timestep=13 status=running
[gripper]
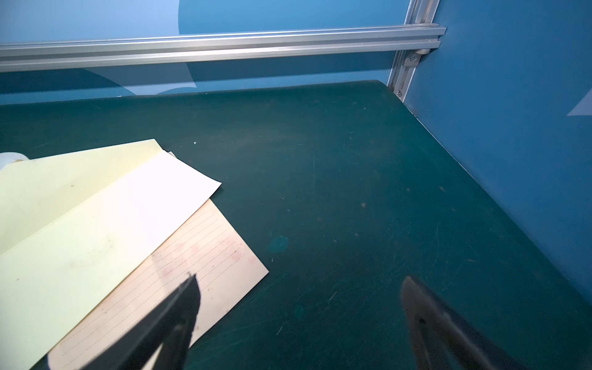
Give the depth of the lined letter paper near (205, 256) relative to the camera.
~190 millimeters

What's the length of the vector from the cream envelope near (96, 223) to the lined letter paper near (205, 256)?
~122 millimeters

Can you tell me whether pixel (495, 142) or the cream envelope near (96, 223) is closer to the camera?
The cream envelope near (96, 223)

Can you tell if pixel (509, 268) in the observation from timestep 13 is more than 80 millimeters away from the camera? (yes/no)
Yes

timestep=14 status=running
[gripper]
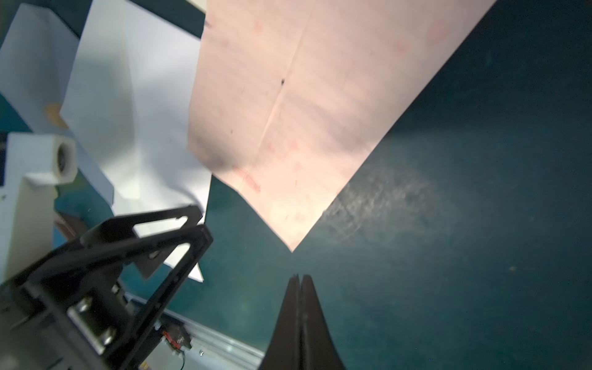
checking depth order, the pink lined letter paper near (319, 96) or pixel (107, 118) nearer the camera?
The pink lined letter paper near (319, 96)

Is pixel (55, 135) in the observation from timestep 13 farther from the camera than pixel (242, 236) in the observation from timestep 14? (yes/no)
Yes

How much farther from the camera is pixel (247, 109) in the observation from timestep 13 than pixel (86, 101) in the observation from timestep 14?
162 millimeters

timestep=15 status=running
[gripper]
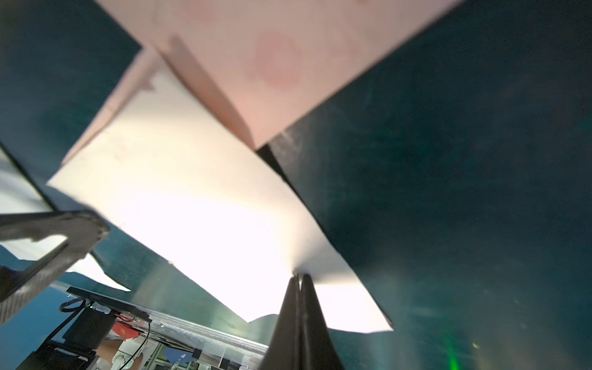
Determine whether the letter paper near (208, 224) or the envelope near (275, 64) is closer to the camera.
The envelope

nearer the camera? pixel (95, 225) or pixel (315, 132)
Pixel (315, 132)

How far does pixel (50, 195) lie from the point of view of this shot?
~109 millimeters

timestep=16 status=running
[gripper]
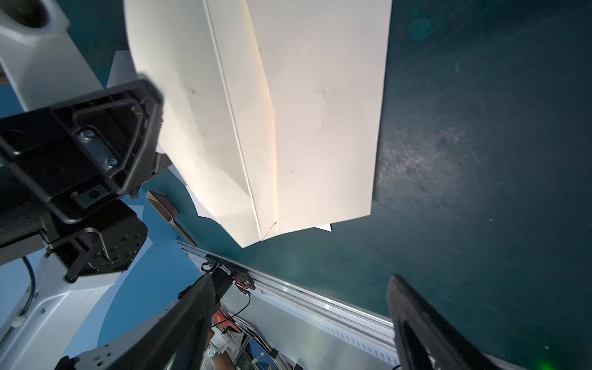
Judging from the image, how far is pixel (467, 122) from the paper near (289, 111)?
~143 millimeters

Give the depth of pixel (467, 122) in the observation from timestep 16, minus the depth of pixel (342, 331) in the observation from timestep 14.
-76 millimeters

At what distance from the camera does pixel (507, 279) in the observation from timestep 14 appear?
~129 millimeters

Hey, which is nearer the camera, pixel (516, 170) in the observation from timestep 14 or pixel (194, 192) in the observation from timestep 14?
Pixel (516, 170) in the observation from timestep 14

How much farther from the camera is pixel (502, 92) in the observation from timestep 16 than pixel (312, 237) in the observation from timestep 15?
51 millimeters

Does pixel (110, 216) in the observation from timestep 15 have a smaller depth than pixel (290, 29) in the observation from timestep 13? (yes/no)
Yes

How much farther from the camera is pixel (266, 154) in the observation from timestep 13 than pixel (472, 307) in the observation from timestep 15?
210 millimeters

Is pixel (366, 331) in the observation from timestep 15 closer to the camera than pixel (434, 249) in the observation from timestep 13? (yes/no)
Yes

